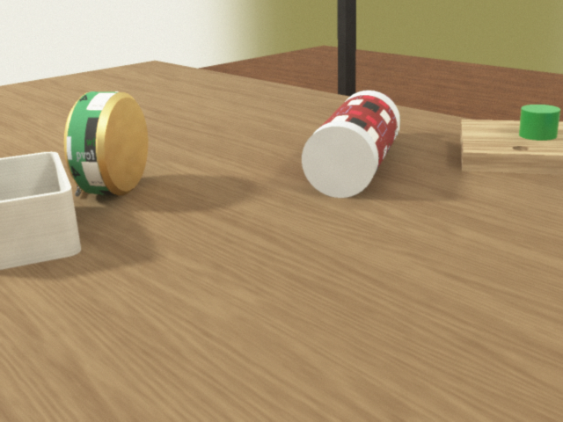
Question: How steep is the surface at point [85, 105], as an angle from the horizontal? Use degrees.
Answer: 28 deg.

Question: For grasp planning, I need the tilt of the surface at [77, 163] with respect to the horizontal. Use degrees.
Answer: 85 deg.

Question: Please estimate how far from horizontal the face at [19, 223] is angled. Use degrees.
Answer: 90 deg.

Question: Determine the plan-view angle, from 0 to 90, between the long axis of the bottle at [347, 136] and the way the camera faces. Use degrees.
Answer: 19 deg.

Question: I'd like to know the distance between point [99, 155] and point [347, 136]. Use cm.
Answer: 19.2 centimeters.

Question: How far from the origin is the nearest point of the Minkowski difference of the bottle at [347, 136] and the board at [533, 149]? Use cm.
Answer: 5.8 centimeters.

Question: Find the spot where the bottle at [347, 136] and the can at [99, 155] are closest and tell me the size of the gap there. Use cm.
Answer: 14.3 centimeters.

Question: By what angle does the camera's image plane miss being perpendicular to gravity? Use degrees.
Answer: 68 deg.

